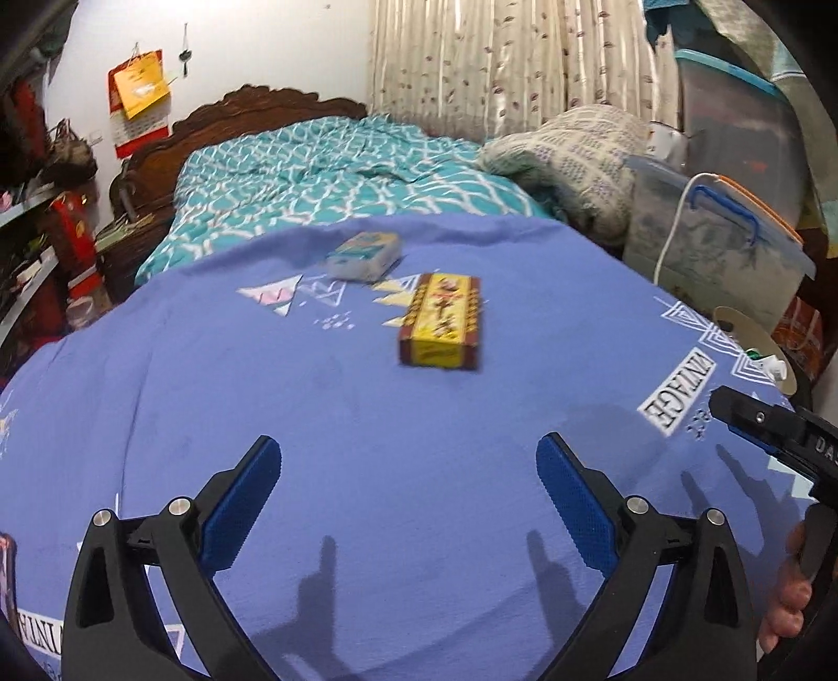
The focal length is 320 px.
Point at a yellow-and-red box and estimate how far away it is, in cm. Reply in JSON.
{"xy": [443, 320], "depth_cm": 25.2}
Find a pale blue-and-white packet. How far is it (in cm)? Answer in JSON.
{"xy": [364, 254], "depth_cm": 35.7}
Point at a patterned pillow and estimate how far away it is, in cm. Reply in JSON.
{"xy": [566, 152], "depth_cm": 55.3}
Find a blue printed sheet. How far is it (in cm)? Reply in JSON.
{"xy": [315, 398], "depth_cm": 22.0}
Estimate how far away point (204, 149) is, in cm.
131.1
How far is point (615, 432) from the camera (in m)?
0.191
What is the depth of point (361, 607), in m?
0.115
